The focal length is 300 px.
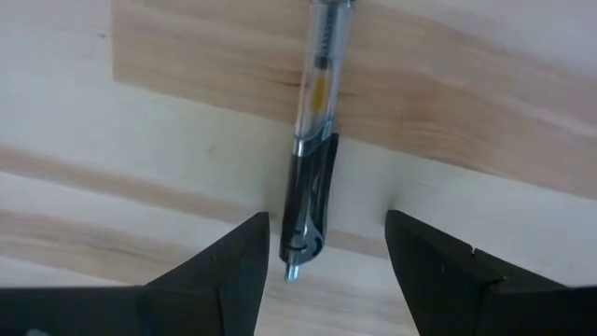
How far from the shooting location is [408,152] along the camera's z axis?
101mm

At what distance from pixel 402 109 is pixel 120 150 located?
9.6 centimetres

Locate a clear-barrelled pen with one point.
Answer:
[312,160]

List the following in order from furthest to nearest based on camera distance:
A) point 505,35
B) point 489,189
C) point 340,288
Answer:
point 340,288, point 489,189, point 505,35

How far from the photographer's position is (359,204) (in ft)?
0.360

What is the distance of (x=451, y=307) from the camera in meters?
0.069

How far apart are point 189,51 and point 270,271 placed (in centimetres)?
8.7

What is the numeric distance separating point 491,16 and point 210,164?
96 mm

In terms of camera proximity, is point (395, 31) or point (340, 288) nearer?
point (395, 31)

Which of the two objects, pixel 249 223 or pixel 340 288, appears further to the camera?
pixel 340 288

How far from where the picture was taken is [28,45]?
0.092 metres

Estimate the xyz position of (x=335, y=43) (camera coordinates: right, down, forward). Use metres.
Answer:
(0.010, -0.035, 0.084)

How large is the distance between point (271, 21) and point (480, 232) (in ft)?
0.340

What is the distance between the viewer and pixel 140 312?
0.036 m

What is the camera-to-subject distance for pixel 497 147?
98 mm

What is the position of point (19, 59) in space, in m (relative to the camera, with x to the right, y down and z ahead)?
(-0.088, -0.035, 0.094)

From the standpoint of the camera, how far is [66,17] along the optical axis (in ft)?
0.291

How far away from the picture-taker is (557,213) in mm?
107
